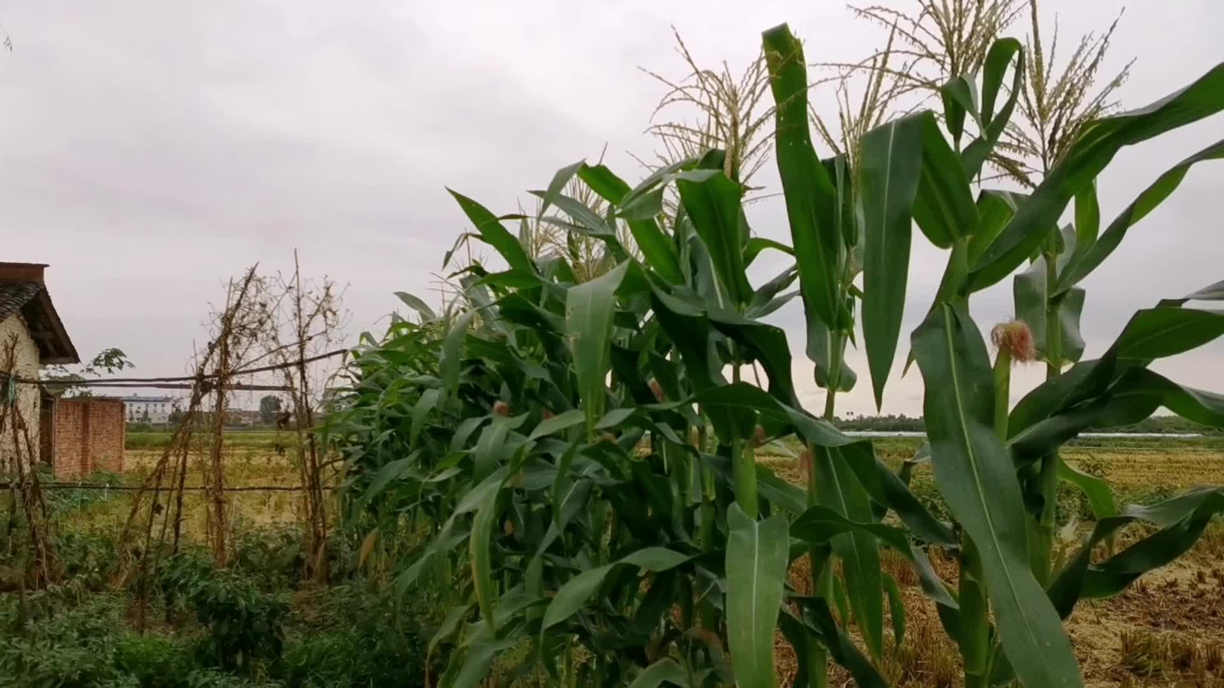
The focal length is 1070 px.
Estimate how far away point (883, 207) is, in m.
1.856
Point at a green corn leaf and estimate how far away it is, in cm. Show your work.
Position in the image: (804, 181)
Edge pixels: (778, 27), (834, 328)
Size in pixels = √((834 - 778)² + (328 - 27)²) = 306 px
True size ≈ 58.0 cm
Depth = focal length × true size / size in pixels = 1070 × 58.0 / 306 = 202.8 cm
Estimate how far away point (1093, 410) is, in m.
1.945
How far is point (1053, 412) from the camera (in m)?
1.988
